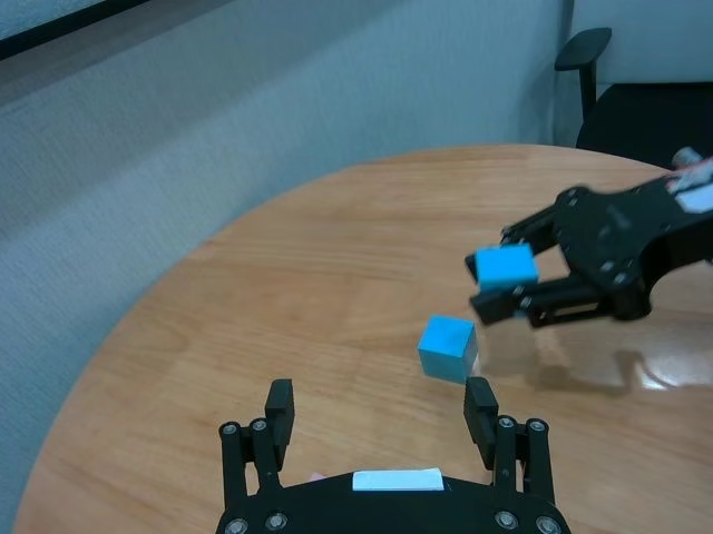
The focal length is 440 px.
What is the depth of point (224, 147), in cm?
51.7
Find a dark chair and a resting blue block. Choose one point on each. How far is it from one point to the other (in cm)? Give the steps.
Dark chair: at (585, 66), depth ≈ 99.0 cm
Resting blue block: at (448, 346), depth ≈ 27.9 cm
Offset in the image plane ≈ 70.2 cm
Depth offset = 99.0 - 27.9 = 71.1 cm
Straight-line distance = √(offset in the image plane² + depth offset²) = √(70.2² + 71.1²) = 99.9 cm
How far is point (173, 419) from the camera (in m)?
0.34
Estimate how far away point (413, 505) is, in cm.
10.0
